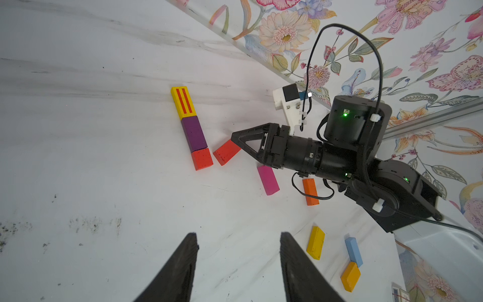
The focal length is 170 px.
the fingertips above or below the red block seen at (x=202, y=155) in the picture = below
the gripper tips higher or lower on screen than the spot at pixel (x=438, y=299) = higher
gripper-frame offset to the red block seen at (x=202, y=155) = 6.5 centimeters to the left / 5.8 centimeters down / 19.6 centimeters forward
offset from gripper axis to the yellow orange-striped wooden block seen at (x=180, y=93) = 10.8 centimeters to the left / 3.0 centimeters up
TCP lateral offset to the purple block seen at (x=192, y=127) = 8.4 centimeters to the left
